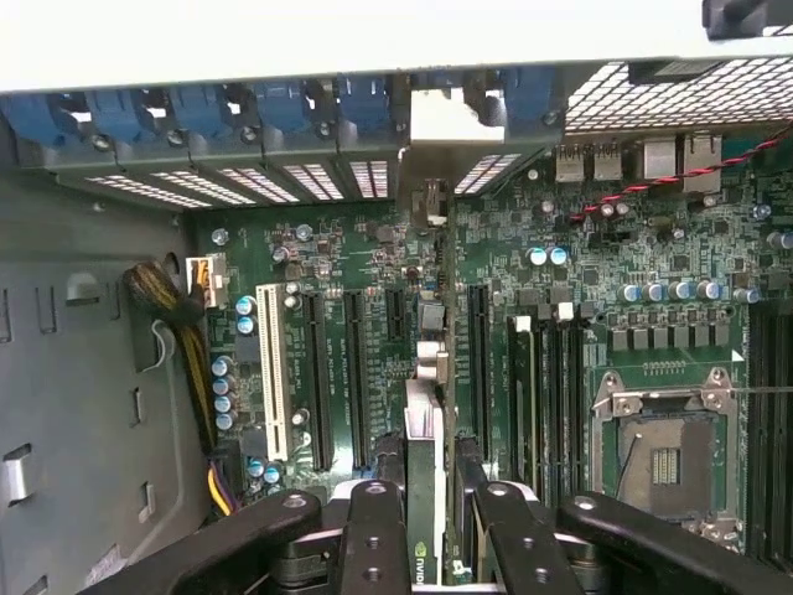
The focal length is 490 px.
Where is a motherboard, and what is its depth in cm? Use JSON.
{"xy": [599, 325], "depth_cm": 24.6}
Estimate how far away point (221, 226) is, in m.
0.241
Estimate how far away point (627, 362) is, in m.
0.247
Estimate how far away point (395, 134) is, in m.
0.133
